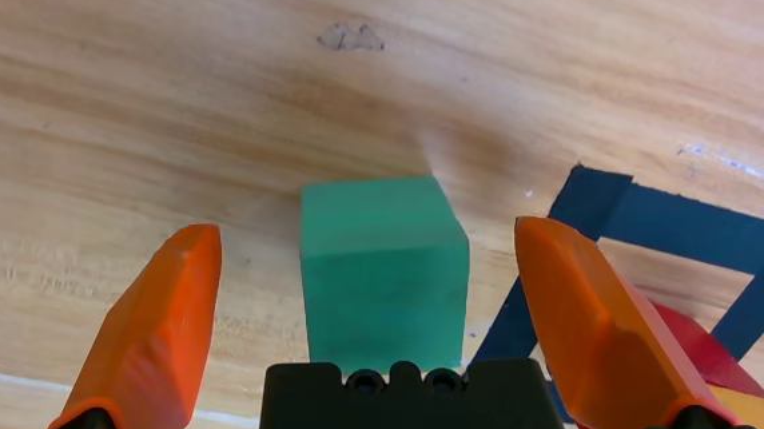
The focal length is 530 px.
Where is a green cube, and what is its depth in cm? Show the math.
Position in the image: (384, 253)
Opposite edges: (303, 280), (467, 270)
Apparent size = sqrt((467 - 303)^2 + (280 - 270)^2) = 164 px
True size: about 3.9 cm
Depth = focal length * true size / apparent size = 530 * 3.9 / 164 = 12.6 cm
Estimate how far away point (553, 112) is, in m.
0.15
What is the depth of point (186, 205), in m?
0.16
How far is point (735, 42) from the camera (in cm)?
14.3
